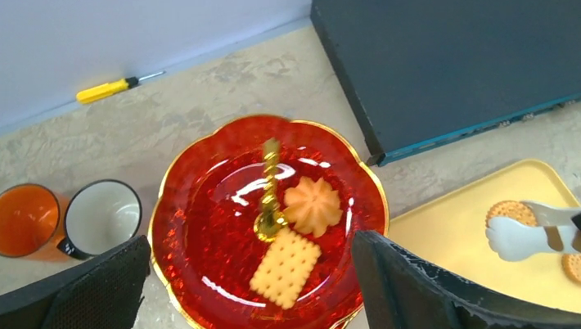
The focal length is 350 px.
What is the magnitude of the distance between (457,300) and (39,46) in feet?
1.86

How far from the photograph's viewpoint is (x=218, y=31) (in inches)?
22.56

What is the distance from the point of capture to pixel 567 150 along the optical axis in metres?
0.53

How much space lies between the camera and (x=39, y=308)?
72mm

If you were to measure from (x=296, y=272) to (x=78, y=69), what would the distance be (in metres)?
0.48

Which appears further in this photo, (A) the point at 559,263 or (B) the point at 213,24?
(B) the point at 213,24

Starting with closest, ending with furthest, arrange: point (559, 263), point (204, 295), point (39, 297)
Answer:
point (39, 297) → point (204, 295) → point (559, 263)

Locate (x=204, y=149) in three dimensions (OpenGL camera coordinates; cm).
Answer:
(-6.3, 1.1, -25.2)

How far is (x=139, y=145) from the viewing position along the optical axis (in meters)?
0.52

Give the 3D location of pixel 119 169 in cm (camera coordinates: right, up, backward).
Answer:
(-25.1, -0.7, -50.1)

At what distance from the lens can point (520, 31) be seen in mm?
553

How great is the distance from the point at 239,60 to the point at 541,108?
451 mm

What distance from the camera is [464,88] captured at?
514mm

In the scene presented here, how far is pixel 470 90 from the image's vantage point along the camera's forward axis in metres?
0.51

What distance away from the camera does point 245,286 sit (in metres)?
0.23

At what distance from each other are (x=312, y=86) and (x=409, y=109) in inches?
5.99

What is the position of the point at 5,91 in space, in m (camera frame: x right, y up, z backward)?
(-0.413, 0.106, -0.490)

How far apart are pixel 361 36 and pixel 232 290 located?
442mm

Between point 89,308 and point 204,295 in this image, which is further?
point 204,295

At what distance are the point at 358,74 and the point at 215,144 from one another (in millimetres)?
327

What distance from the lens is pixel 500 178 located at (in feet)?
1.67

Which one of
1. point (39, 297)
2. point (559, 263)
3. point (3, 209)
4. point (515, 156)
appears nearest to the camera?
point (39, 297)

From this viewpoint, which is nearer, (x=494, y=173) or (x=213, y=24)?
(x=494, y=173)
